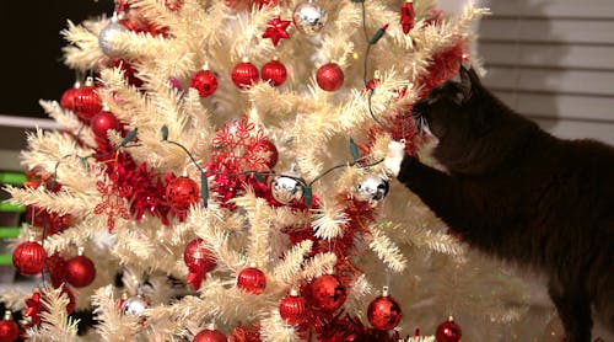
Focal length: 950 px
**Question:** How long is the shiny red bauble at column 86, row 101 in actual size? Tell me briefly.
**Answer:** 7 cm, roughly.

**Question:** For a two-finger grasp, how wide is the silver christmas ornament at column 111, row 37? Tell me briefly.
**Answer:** I'd estimate 6 cm.

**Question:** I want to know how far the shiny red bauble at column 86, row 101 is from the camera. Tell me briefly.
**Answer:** Looks like 154 cm.

